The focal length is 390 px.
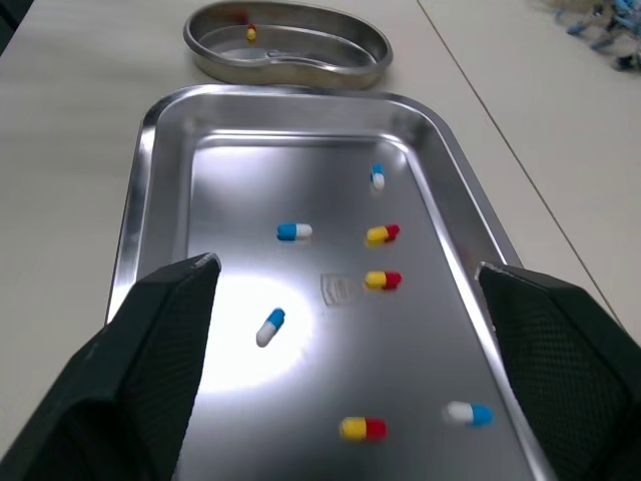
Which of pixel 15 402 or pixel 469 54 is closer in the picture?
pixel 15 402

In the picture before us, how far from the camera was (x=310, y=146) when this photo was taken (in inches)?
10.98

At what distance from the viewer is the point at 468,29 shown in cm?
44.2

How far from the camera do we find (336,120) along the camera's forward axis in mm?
286

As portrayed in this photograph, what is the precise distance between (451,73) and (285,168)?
0.720 ft

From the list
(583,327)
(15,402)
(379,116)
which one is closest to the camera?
(583,327)

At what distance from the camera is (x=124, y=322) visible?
0.210 feet

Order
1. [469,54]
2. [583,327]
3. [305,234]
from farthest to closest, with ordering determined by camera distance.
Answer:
[469,54]
[305,234]
[583,327]

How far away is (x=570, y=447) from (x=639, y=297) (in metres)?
0.237

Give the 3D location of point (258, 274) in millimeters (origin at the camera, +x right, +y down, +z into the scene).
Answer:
(-34, 16, 212)

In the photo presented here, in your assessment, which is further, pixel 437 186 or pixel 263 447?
pixel 437 186

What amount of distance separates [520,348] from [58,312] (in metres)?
0.198

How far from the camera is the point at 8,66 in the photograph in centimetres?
28.8

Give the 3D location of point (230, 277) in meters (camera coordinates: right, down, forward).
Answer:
(-0.048, 0.017, 0.209)

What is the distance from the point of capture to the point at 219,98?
26.1 cm

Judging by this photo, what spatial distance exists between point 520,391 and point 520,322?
1.5cm

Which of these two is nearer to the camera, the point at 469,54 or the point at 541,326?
the point at 541,326

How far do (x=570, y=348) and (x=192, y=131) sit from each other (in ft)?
0.833

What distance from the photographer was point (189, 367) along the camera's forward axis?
7.9cm

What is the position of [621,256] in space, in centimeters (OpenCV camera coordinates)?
(20.6, 0.7, 26.3)

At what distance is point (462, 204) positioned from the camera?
24.3cm

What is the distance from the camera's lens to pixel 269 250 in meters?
0.222

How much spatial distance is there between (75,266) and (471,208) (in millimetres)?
225
